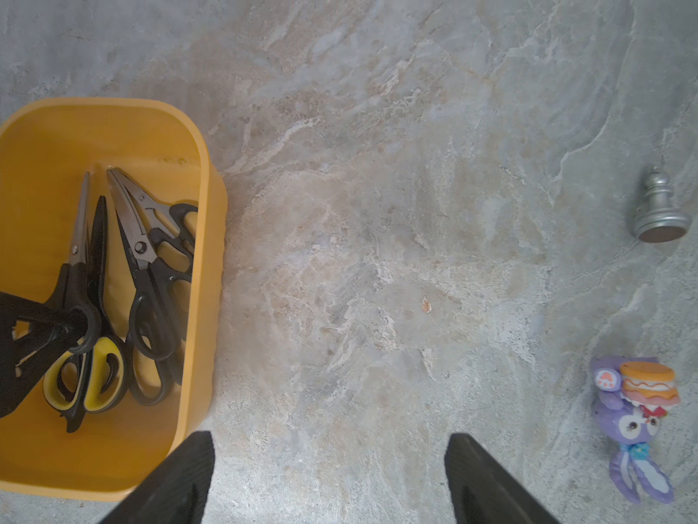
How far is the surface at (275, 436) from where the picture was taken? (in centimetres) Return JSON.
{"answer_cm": 23.3}
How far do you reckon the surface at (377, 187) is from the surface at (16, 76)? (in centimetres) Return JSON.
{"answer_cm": 37.1}
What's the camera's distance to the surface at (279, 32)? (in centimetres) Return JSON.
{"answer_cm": 28.2}
